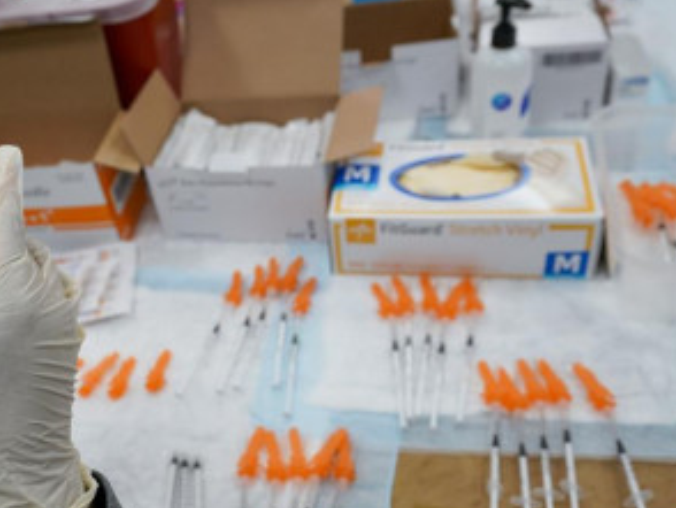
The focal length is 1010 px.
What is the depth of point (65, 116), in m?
1.061
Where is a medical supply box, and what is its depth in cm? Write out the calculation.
Position in the image: (470, 210)
Edge pixels: (329, 212), (601, 208)
Size in pixels = sqrt((601 - 329)^2 + (212 - 208)^2) = 272 px
Physical size ≈ 23.6 cm
Depth = focal length * physical size / size in pixels = 1010 * 23.6 / 272 = 87.6 cm
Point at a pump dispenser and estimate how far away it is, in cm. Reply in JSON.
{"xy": [502, 79], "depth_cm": 94.7}
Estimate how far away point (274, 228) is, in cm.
97.2
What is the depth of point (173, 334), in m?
0.908
